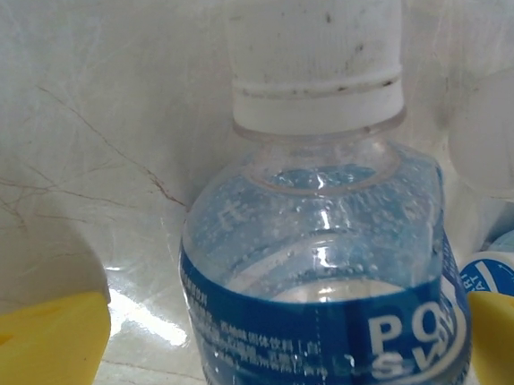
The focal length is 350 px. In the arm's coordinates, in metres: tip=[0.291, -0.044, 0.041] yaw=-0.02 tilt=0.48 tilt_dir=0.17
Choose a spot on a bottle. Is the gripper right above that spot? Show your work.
Bottle: pixel (315, 250)
Spot straight below the gripper: (249, 263)
Gap right in the picture ≈ 0.000 m
Gap up in the picture ≈ 0.026 m
Picture right, in the arm's axes = (cos(yaw), sin(yaw)) = (cos(-0.02), sin(-0.02)) = (1.000, -0.020)
Picture up, in the arm's axes = (-sin(yaw), cos(yaw)) = (0.020, 1.000)
Move = gap right × picture right + gap up × picture up = 0.000 × (1.000, -0.020) + 0.026 × (0.020, 1.000) = (0.001, 0.026) m
Goal = tip + move = (0.291, -0.044) + (0.001, 0.026) = (0.292, -0.018) m
Distance to move = √(0.001² + 0.026²) = 0.026 m
Lined up (within 0.02 m)? 0.026 ≥ 0.02, so no
